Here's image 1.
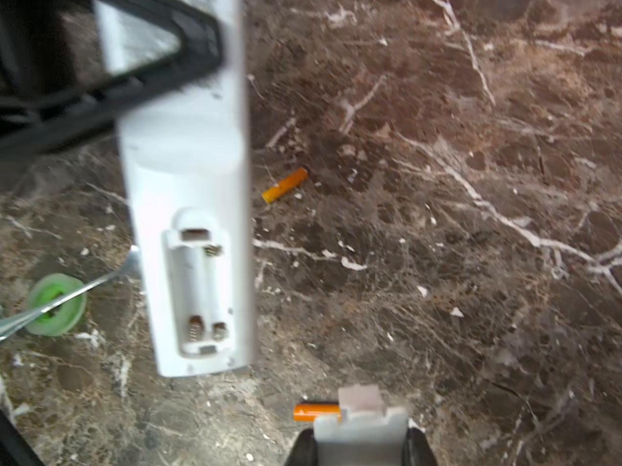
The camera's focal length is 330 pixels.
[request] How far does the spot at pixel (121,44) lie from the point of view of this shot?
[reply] Roughly 132 millimetres
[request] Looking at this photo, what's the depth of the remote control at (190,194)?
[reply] Roughly 148 millimetres
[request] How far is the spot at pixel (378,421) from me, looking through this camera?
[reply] Roughly 80 millimetres
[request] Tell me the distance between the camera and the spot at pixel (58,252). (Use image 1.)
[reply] Roughly 355 millimetres
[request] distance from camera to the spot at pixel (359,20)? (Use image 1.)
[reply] Roughly 361 millimetres
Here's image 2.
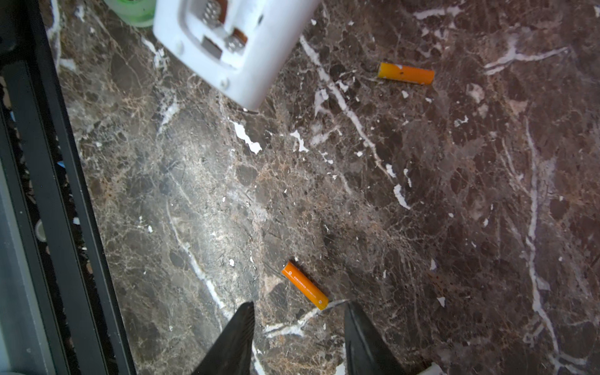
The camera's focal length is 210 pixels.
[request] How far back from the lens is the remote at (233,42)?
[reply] Roughly 79 millimetres
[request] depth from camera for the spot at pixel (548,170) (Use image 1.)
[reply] Roughly 240 millimetres
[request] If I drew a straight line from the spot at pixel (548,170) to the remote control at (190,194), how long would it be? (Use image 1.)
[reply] Roughly 257 millimetres
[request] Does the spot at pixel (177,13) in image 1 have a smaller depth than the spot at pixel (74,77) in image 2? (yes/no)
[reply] Yes
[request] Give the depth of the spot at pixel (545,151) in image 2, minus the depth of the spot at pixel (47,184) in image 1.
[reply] -224 millimetres
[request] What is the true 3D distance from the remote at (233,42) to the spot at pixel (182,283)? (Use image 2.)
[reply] Roughly 169 millimetres
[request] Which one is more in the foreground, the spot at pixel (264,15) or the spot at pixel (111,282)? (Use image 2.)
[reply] The spot at pixel (264,15)
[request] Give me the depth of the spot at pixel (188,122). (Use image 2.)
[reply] Roughly 175 millimetres
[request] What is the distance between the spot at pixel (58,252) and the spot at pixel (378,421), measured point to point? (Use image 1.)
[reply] Roughly 377 millimetres
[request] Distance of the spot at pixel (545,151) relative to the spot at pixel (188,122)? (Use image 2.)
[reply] Roughly 297 millimetres
